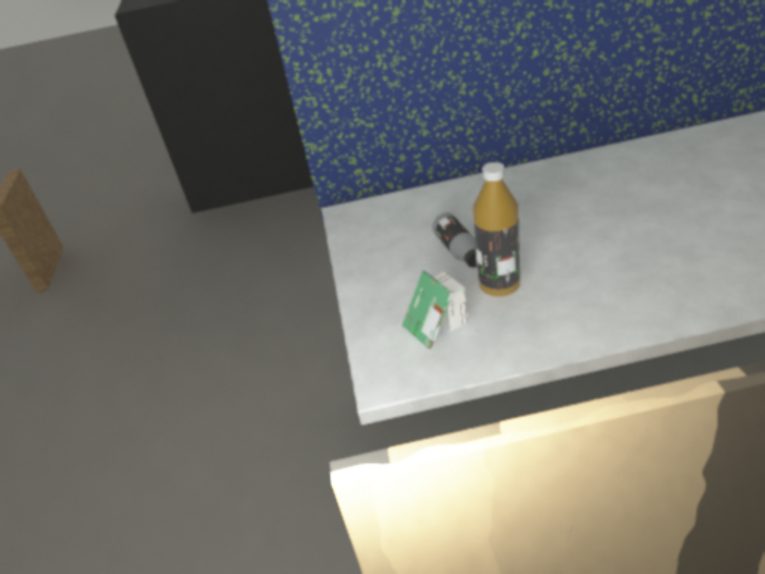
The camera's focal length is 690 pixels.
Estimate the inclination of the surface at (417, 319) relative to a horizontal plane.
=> 58°
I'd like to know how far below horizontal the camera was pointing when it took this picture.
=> 39°
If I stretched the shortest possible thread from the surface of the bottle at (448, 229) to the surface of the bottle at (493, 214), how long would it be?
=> 13 mm
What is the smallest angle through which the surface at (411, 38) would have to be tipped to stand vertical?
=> 0°
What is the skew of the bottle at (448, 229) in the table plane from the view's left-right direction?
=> 69°
